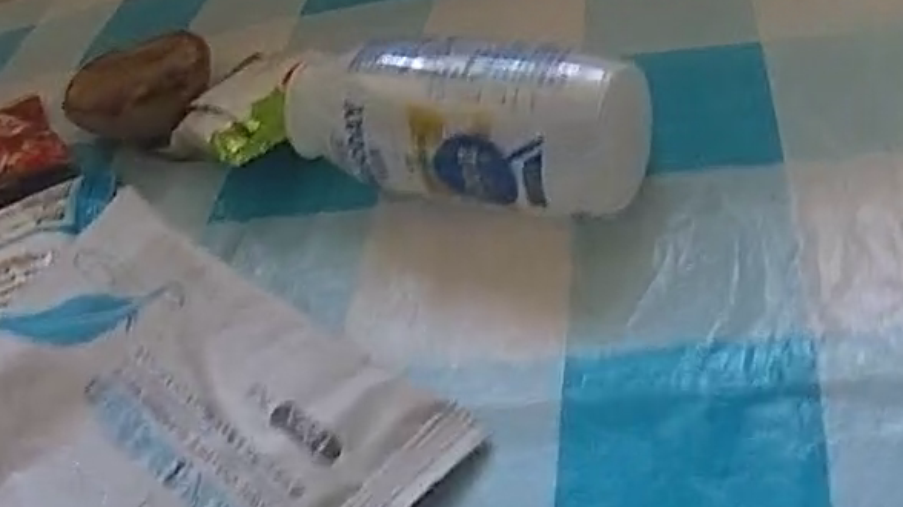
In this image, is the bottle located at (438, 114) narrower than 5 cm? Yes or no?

Yes

